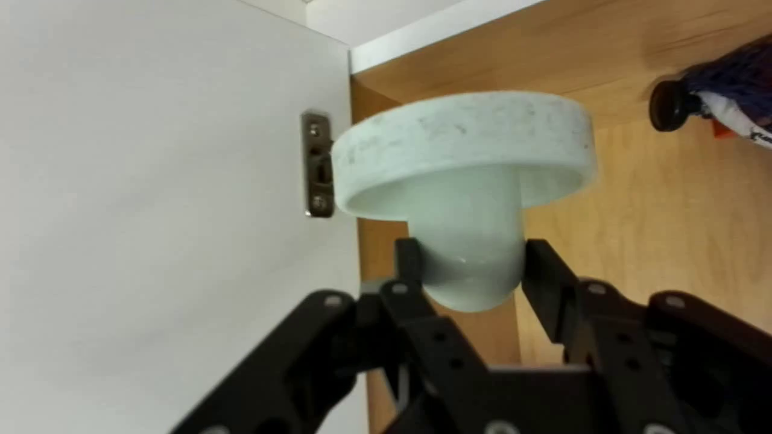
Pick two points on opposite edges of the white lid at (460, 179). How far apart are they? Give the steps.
True size ≈ 6.5 cm
Endpoints: (409, 233), (544, 93)
Size in pixels = √((544 - 409)² + (233 - 93)²) = 194 px
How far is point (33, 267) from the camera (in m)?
0.17
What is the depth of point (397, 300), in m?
0.12
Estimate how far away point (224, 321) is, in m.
0.22
